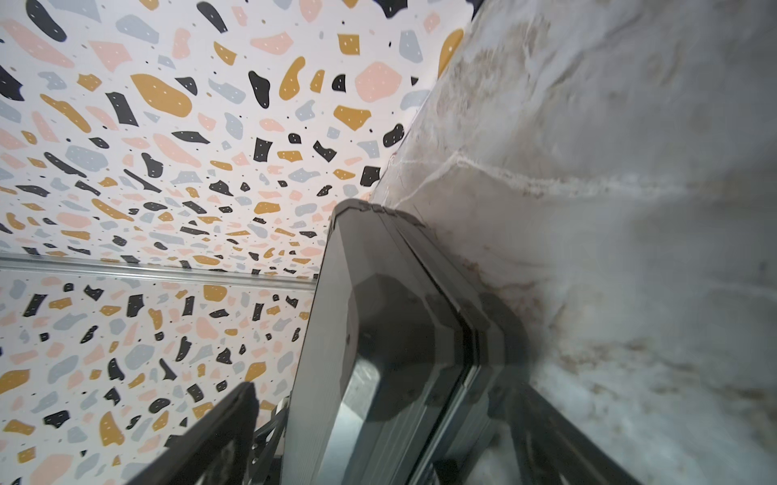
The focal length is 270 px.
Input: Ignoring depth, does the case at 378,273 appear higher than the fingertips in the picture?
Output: Yes.
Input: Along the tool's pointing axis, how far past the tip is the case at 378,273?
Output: Close to 7.3 cm.
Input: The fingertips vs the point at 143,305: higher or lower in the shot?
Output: In the shot, the fingertips appear lower than the point at 143,305.
